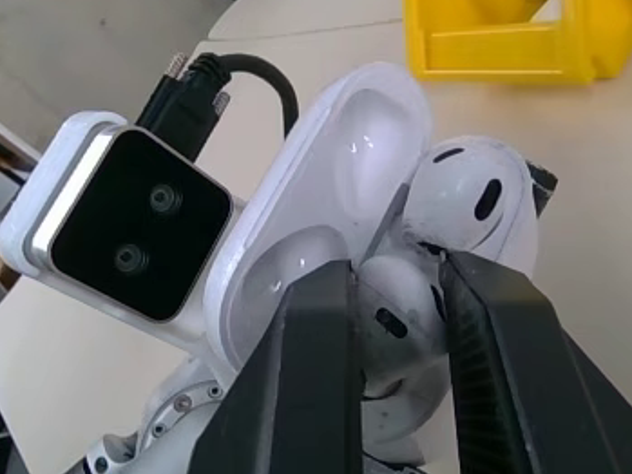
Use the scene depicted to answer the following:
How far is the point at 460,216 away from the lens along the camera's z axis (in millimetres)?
117

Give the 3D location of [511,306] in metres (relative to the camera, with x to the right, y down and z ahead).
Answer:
(0.021, 0.008, 0.077)

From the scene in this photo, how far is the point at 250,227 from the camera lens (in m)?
0.119

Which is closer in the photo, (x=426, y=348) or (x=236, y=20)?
(x=426, y=348)

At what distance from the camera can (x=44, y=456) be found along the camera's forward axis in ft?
1.562

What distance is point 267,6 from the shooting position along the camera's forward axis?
722 mm

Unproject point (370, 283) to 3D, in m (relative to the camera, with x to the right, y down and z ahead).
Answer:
(0.008, 0.007, 0.102)

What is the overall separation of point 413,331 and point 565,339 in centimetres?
2.9

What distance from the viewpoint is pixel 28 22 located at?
3.486 feet

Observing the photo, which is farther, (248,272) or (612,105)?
(612,105)

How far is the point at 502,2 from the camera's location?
39.1 centimetres

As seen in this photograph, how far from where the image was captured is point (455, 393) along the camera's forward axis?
0.085m

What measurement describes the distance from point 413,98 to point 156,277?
3.44 inches

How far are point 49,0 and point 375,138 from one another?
1.084 m

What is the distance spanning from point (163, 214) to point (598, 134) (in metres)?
0.207

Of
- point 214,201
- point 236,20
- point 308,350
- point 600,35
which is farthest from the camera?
point 236,20

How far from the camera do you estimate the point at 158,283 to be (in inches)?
7.14

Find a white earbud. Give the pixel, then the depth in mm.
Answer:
[468, 201], 118 mm
